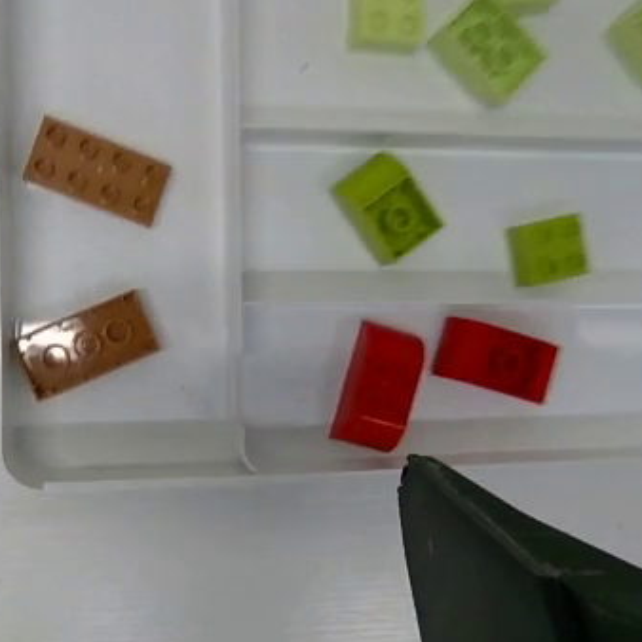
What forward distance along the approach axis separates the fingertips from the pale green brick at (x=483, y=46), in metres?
0.275 metres.
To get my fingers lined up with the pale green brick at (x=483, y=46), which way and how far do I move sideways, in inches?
5.3 inches to the right, approximately.
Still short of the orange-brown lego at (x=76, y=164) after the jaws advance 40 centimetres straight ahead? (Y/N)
N
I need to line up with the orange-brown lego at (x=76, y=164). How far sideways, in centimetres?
Something like 6.1 centimetres to the left.
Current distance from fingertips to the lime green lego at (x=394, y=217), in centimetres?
The fingertips are 26.0 centimetres from the lime green lego at (x=394, y=217).
